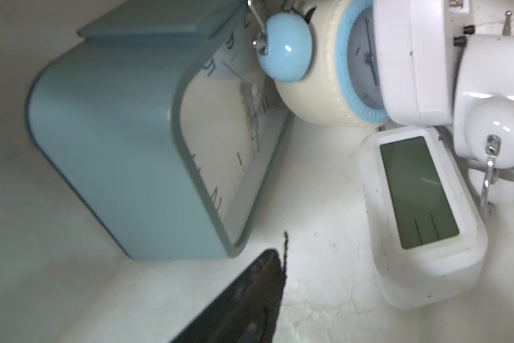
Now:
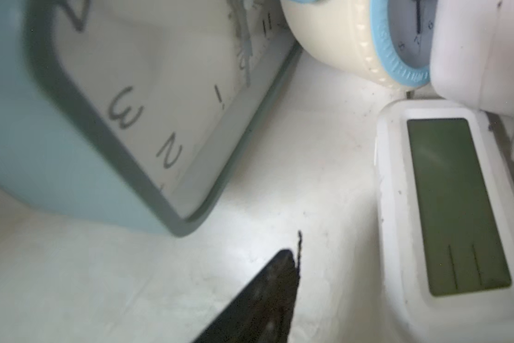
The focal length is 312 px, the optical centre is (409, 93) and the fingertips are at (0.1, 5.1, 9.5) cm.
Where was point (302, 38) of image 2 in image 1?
[294, 107]
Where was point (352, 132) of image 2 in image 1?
[342, 170]
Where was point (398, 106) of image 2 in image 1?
[371, 137]
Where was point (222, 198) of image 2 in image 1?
[253, 232]
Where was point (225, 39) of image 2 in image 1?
[240, 120]
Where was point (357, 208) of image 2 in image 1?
[354, 222]
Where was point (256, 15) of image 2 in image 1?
[259, 99]
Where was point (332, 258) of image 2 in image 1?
[340, 261]
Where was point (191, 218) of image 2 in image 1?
[237, 244]
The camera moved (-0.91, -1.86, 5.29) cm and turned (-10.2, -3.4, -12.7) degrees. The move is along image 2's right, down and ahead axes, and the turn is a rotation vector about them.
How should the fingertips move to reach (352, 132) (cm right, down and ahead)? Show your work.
Match in image 1: (342, 170)
Lens distortion: small, but non-square pixels can throw off triangulation
Estimated depth ≈ 15.2 cm
Right of the camera = (x − centre x) × depth / focal length = (352 − 409) × 15.2 / 312 = -2.8 cm
Down from the camera = (y − centre y) × depth / focal length = (132 − 93) × 15.2 / 312 = 1.9 cm
Offset = (right, down, depth) − fingertips = (-2.8, 1.9, 15.2) − (0.1, 5.1, 9.5) = (-2.9, -3.2, 5.7) cm
Between the fingers? no
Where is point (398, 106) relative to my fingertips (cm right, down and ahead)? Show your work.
Match in image 1: (371, 137)
Lens distortion: small, but non-square pixels can throw off triangulation
Estimated depth ≈ 12.9 cm
Right of the camera = (x − centre x) × depth / focal length = (398 − 409) × 12.9 / 312 = -0.5 cm
Down from the camera = (y − centre y) × depth / focal length = (106 − 93) × 12.9 / 312 = 0.5 cm
Offset = (right, down, depth) − fingertips = (-0.5, 0.5, 12.9) − (0.1, 5.1, 9.5) = (-0.6, -4.6, 3.4) cm
Between the fingers? no
